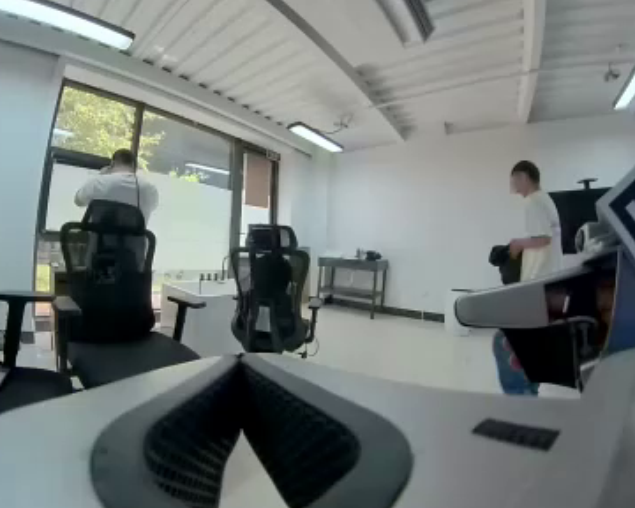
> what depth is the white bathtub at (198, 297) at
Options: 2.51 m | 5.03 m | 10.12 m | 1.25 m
1.25 m
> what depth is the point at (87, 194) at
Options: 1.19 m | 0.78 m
1.19 m
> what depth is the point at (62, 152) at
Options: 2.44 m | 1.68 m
1.68 m
